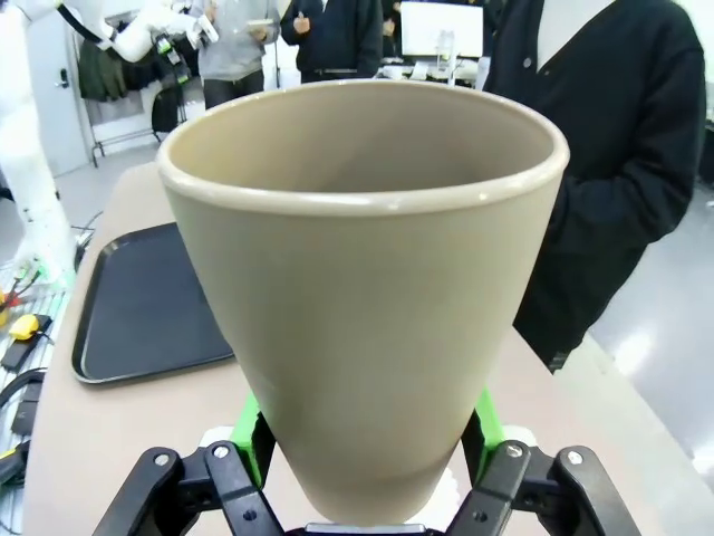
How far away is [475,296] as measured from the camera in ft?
0.198

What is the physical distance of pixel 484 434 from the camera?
106mm

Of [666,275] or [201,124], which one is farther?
[666,275]

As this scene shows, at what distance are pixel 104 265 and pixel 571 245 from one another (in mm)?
735

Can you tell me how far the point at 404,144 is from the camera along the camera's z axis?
0.110 metres

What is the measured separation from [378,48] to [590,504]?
2203 millimetres

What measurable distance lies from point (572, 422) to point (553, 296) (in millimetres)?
316

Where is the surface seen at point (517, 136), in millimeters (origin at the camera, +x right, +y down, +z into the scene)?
(36, -33, 84)

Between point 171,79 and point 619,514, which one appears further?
point 171,79

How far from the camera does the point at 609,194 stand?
48.3 cm

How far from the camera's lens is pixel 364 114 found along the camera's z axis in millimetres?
108

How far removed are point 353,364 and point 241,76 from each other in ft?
7.804

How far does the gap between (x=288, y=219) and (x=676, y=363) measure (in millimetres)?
2138

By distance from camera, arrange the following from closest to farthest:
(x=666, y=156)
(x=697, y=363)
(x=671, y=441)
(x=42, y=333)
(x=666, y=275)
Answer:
1. (x=666, y=156)
2. (x=42, y=333)
3. (x=671, y=441)
4. (x=697, y=363)
5. (x=666, y=275)

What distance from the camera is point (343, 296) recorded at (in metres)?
0.056

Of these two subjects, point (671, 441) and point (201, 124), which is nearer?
point (201, 124)

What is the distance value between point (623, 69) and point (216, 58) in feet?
6.947

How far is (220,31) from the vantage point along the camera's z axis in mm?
1806

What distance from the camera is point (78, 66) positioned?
2.879 meters

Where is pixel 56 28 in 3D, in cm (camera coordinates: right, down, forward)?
(-292.3, -245.3, 253.3)

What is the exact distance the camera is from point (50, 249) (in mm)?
741

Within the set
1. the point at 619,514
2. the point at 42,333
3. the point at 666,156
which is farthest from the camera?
the point at 42,333

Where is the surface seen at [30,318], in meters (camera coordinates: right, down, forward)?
(-0.674, 0.075, 0.636)
